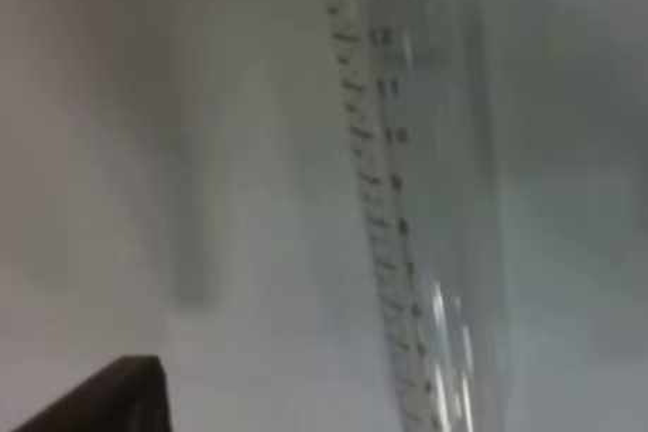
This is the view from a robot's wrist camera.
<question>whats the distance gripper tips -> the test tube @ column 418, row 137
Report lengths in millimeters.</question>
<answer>43 millimeters in a straight line.</answer>
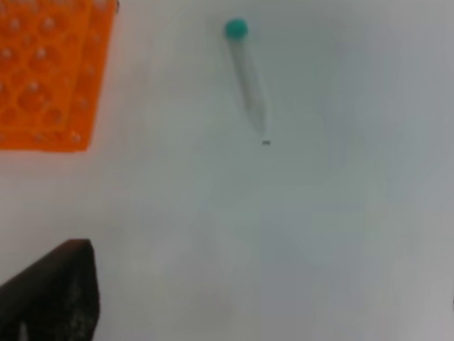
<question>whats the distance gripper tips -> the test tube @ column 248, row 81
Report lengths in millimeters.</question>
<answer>357 millimeters in a straight line.</answer>
